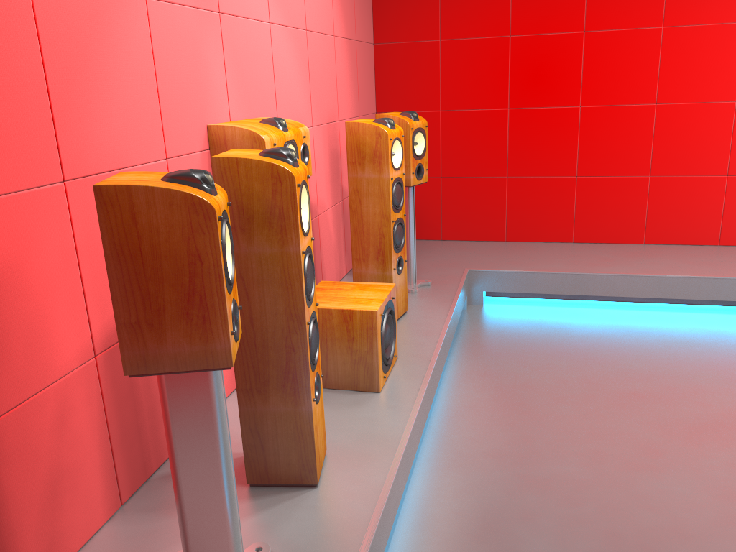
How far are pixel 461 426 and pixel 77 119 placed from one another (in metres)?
1.95

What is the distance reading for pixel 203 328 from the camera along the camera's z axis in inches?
52.6

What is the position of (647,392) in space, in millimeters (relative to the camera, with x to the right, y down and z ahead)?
(1336, 557, 3042)

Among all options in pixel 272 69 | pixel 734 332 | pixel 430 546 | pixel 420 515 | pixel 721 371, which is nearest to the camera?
pixel 430 546

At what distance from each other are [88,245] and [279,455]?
0.84m

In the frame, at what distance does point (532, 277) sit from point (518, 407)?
1406mm

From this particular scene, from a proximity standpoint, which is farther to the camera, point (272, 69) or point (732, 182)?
point (732, 182)

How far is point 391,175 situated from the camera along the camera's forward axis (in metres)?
3.14

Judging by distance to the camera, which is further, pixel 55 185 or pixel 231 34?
pixel 231 34

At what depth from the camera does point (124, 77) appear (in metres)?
1.90

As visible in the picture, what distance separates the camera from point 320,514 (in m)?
1.89

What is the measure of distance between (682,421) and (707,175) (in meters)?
2.38

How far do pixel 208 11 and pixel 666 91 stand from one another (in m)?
3.33

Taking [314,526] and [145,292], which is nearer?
[145,292]

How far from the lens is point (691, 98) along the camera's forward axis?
4.35 meters

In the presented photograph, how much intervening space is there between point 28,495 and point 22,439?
15 centimetres

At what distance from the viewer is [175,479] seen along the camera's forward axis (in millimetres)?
1514

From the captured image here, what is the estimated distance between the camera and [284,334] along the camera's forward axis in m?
1.87

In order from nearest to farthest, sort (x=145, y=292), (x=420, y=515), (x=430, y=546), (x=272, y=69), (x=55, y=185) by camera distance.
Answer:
(x=145, y=292)
(x=55, y=185)
(x=430, y=546)
(x=420, y=515)
(x=272, y=69)

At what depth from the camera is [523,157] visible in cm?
474

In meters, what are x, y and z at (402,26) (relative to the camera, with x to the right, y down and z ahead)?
(0.25, -1.83, 4.68)

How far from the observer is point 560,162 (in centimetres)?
468

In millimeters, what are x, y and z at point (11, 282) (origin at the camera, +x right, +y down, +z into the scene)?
(-846, 16, 1515)
